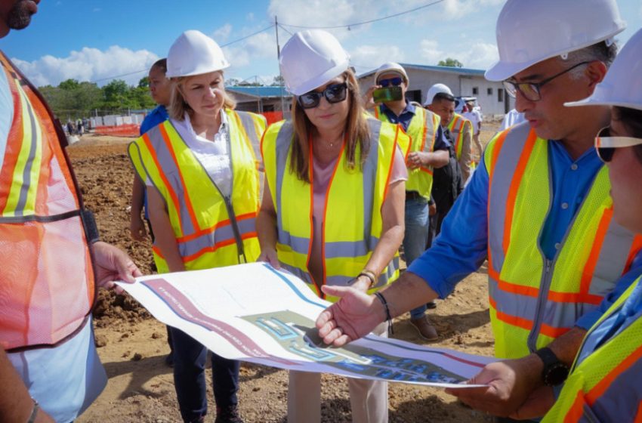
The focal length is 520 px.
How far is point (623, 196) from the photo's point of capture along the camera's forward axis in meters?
1.14

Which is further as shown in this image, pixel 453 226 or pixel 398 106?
pixel 398 106

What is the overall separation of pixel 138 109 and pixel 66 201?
74303 millimetres

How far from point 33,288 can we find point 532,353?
1.46 m

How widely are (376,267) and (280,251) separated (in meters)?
0.57

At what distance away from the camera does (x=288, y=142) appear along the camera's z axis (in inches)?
104

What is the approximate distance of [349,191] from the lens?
247 cm

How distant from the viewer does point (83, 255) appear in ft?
5.44

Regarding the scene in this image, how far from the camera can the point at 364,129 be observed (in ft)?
8.34

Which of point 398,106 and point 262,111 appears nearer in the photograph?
point 398,106

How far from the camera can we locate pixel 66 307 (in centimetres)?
154

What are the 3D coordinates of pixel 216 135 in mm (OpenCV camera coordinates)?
(-634, -460, 3129)

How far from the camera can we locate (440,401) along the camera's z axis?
362 centimetres

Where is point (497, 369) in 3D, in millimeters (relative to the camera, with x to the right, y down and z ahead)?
(474, 426, 1390)

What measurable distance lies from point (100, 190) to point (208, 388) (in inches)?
303

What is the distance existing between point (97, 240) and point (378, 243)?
1225 millimetres

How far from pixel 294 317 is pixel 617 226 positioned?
1.06 m

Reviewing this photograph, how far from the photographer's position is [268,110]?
141 feet

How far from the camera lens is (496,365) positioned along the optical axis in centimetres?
140

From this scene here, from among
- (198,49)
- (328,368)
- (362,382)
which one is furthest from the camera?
(198,49)

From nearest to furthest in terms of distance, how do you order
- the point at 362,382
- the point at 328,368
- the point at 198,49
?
1. the point at 328,368
2. the point at 362,382
3. the point at 198,49

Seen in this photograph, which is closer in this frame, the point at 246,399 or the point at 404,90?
the point at 246,399

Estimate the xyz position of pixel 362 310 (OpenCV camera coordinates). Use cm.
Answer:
(15, 36, 190)
